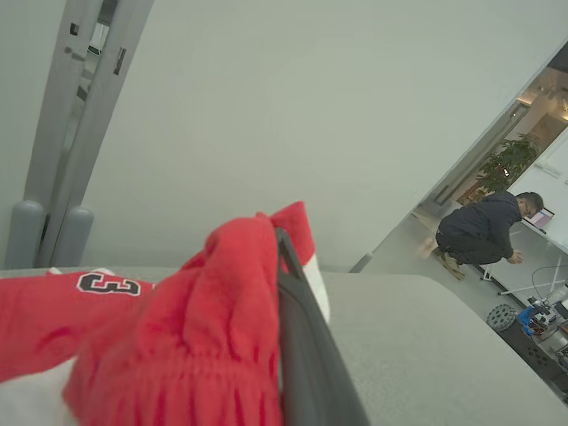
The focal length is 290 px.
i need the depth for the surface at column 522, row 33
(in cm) About 70.4cm from the camera.
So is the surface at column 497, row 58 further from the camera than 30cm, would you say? yes
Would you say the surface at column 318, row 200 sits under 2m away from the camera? yes
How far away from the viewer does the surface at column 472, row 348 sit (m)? Somewhere near 0.551m.
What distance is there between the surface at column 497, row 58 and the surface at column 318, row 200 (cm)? ~52.9cm
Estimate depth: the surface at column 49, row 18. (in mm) Roughly 318mm.
